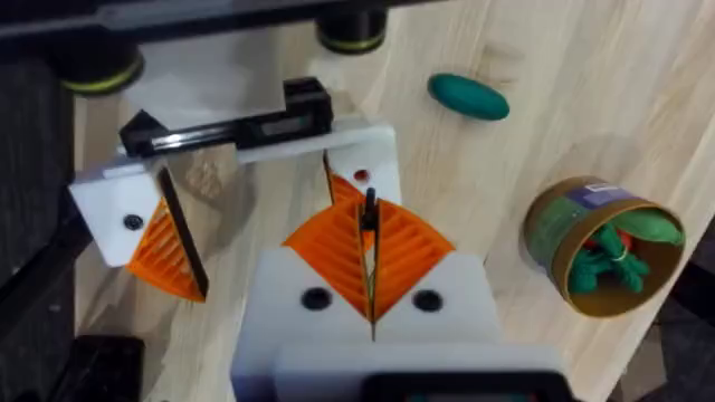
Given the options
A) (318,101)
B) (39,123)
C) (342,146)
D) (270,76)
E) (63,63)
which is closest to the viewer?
(63,63)

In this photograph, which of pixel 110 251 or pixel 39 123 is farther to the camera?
pixel 39 123

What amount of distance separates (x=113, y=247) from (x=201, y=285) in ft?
0.191

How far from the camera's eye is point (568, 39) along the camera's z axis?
423 millimetres

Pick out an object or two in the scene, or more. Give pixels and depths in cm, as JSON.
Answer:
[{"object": "vegetable", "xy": [469, 95], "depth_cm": 39.6}, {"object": "thin black pin", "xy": [369, 201], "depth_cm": 19.0}, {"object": "bucket", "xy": [558, 228], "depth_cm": 43.5}, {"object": "counter", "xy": [498, 168], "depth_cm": 46.4}]

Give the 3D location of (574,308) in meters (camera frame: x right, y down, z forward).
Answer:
(0.228, 0.122, 0.440)

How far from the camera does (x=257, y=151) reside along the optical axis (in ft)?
0.689

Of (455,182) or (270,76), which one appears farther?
(455,182)

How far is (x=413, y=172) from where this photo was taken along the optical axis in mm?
444

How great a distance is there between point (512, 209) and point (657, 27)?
24.6 cm

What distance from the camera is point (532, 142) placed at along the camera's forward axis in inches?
18.12

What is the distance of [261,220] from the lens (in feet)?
1.416

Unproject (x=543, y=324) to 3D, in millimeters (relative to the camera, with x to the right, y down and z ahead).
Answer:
(255, 182, 575)

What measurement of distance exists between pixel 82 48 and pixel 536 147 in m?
0.459

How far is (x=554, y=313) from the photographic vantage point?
571 millimetres

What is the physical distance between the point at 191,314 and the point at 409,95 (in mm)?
338

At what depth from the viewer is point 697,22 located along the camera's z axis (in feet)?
1.466

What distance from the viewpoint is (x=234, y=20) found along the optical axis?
0.086 meters
